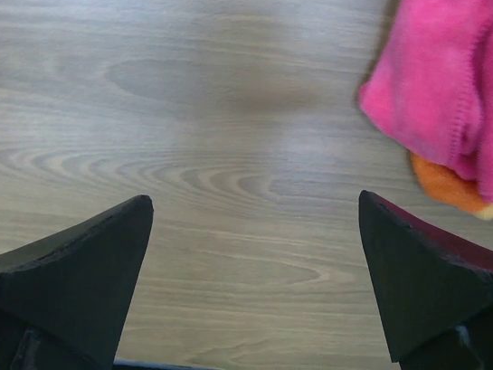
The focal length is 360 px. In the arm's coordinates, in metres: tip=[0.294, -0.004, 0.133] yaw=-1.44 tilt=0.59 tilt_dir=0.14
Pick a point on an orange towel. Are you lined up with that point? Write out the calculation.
Orange towel: at (469, 193)
Going straight down, the gripper lands at: (260, 140)
Offset right in the picture: about 0.137 m
Offset up in the picture: about -0.030 m
Picture right, in the arm's axes = (cos(yaw), sin(yaw)) = (cos(-1.44), sin(-1.44)) = (0.130, -0.991)
Picture up, in the arm's axes = (-sin(yaw), cos(yaw)) = (0.991, 0.130)
Move = offset right * picture right + offset up * picture up = 0.137 * (0.130, -0.991) + (-0.030) * (0.991, 0.130) = (-0.012, -0.140) m
New position = tip + move = (0.294, -0.004) + (-0.012, -0.140) = (0.282, -0.144) m
Length of the move = sqrt((-0.012)^2 + (-0.140)^2) = 0.141 m
Lined up (within 0.02 m)? 0.141 >= 0.02, so no
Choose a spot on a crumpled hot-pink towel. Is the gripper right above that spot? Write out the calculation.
Crumpled hot-pink towel: at (481, 71)
Going straight down, the gripper lands at: (260, 140)
Offset right in the picture: about 0.127 m
Offset up in the picture: about 0.049 m
Picture right, in the arm's axes = (cos(yaw), sin(yaw)) = (cos(-1.44), sin(-1.44)) = (0.130, -0.991)
Picture up, in the arm's axes = (-sin(yaw), cos(yaw)) = (0.991, 0.130)
Move = offset right * picture right + offset up * picture up = 0.127 * (0.130, -0.991) + 0.049 * (0.991, 0.130) = (0.065, -0.119) m
New position = tip + move = (0.294, -0.004) + (0.065, -0.119) = (0.359, -0.123) m
Length of the move = sqrt(0.065^2 + (-0.119)^2) = 0.136 m
Lined up (within 0.02 m)? 0.136 >= 0.02, so no
